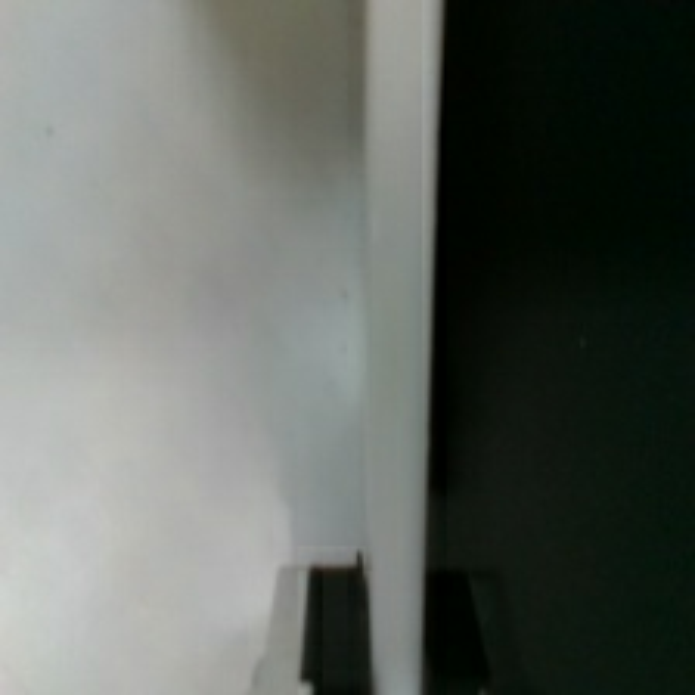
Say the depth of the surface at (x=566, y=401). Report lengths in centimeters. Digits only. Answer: 9.1
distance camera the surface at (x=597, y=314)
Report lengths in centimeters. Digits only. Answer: 8.7
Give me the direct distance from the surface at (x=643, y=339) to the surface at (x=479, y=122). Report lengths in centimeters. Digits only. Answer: 3.7
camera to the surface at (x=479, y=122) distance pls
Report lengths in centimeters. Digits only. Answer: 9.3
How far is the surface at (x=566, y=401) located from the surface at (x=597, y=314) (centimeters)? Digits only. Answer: 1.0
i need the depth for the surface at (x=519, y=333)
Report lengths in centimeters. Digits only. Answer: 9.9
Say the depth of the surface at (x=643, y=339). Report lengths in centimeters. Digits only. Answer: 8.8
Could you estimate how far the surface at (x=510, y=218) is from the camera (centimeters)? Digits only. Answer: 9.7
